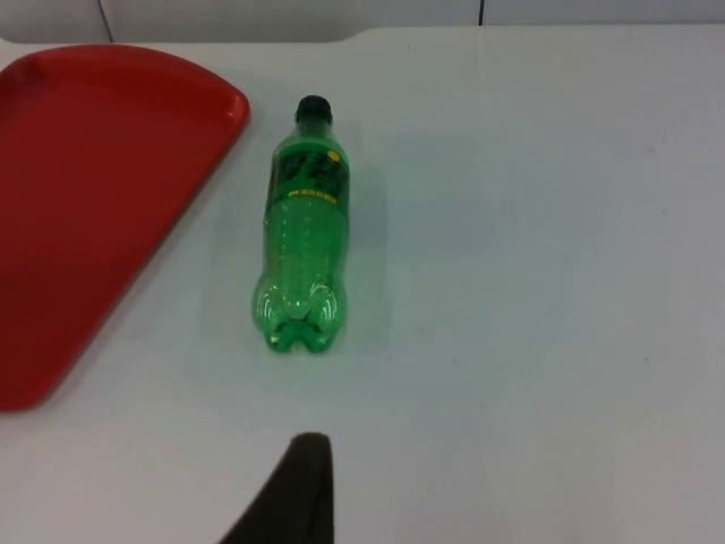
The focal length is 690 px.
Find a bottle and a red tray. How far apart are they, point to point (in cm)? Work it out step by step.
Bottle: pixel (298, 305), depth ≈ 43.9 cm
Red tray: pixel (114, 130), depth ≈ 62.7 cm
Difference across the image ≈ 23.8 cm
Depth difference = 62.7 - 43.9 = 18.8 cm
Total distance = √(difference across the image² + depth difference²) = √(23.8² + 18.8²) = 30.3 cm
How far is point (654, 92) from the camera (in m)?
0.64
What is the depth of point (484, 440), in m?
0.42
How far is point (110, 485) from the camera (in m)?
0.41
